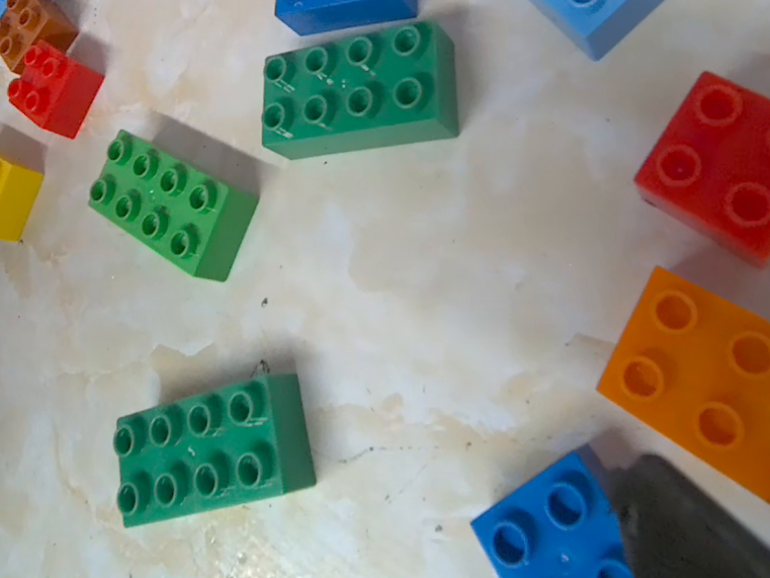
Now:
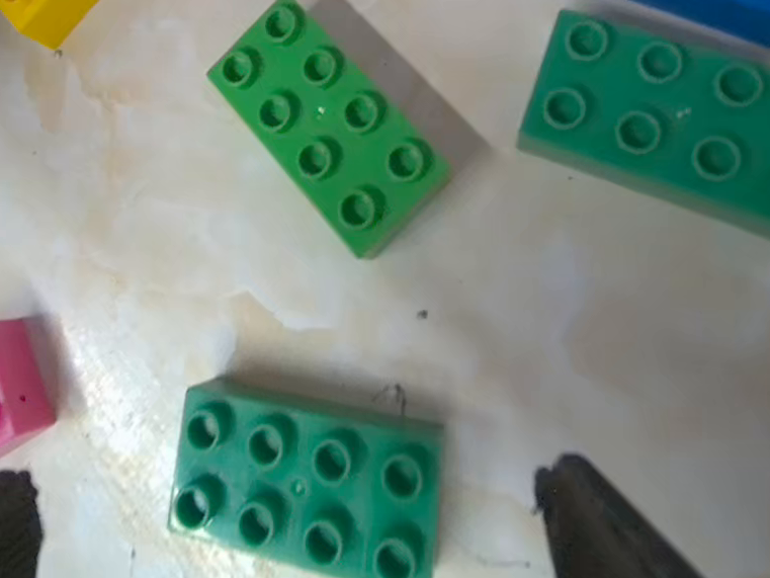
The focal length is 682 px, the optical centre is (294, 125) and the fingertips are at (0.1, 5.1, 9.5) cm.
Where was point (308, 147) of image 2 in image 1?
[147, 218]
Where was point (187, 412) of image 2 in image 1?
[116, 433]
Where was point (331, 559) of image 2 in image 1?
[212, 488]
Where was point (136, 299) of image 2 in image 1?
[96, 385]
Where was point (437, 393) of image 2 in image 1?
[285, 352]
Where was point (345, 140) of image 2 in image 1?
[167, 203]
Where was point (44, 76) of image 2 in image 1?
[16, 263]
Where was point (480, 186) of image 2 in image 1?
[275, 196]
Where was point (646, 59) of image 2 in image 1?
[308, 62]
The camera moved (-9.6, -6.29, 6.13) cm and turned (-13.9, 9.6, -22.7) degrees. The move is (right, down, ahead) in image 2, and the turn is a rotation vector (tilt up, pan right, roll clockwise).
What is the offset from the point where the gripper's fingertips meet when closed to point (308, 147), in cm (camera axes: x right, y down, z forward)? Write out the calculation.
Match in image 1: (147, 218)
Lens distortion: small
Without the rotation = (147, 218) rotated by (13.9, -9.6, 22.7) degrees = (30, -35)
Shift in x = 30 - 308 = -278 px
Pixels from centre = 30 - 294 = -264 px
Depth = (focal length · move right - pixels from centre · move ahead) / shift = (682 · (-9.6) - (-264) · 6.13) / (-278) = (-6547.2 - (-1618.32)) / (-278) = -4928.88 / (-278) = 17.7 cm
Right of the camera = (x - centre x) · depth / focal length = (308 - 294) · 17.7 / 682 = 0.4 cm
Down from the camera = (y - centre y) · depth / focal length = (147 - 125) · 17.7 / 682 = 0.6 cm
Offset = (right, down, depth) - fingertips = (0.4, 0.6, 17.7) - (0.1, 5.1, 9.5) = (0.3, -4.5, 8.2) cm
Between the fingers? no
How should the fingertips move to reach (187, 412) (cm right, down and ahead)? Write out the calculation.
Match in image 1: (116, 433)
Lens distortion: small
Without the rotation = (116, 433) rotated by (13.9, -9.6, 22.7) degrees = (-71, 155)
Shift in x = -71 - 187 = -258 px
Pixels from centre = -71 - 294 = -365 px
Depth = (focal length · move right - pixels from centre · move ahead) / shift = (682 · (-9.6) - (-365) · 6.13) / (-258) = (-6547.2 - (-2237.45)) / (-258) = -4309.75 / (-258) = 16.7 cm
Right of the camera ≈ -2.6 cm
Down from the camera ≈ 6.6 cm
Offset = (right, down, depth) - fingertips = (-2.6, 6.6, 16.7) - (0.1, 5.1, 9.5) = (-2.7, 1.5, 7.2) cm
Between the fingers? no
